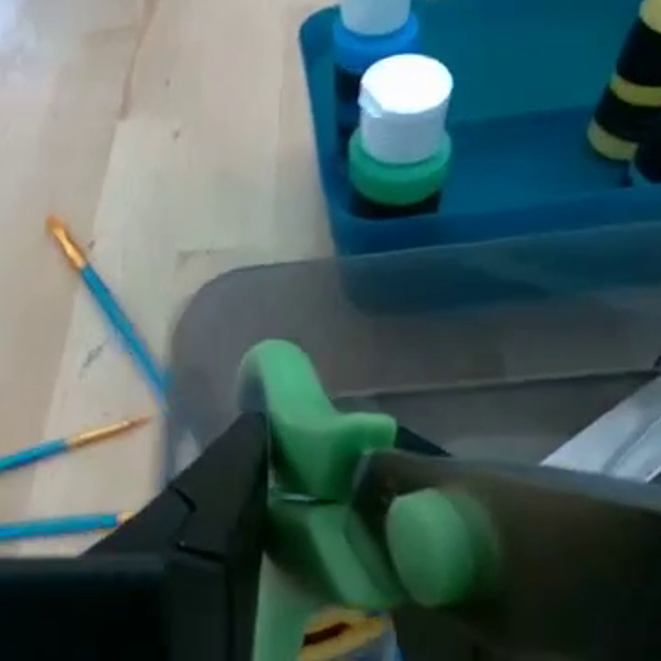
- How much up-down offset separates the grey blade near (x=593, y=448) from the TCP's approach line in the tool frame, in inches? Round it. Use a full sentence.
- Viewed through the wrist-mounted camera, the grey blade near (x=593, y=448) is displaced vertically from the gripper's boresight by 2 inches down.
- Quick one: depth of the grey blade near (x=593, y=448), in inches? Round it. Use a full sentence.
- In camera coordinates, the grey blade near (x=593, y=448) has a depth of 8 inches.
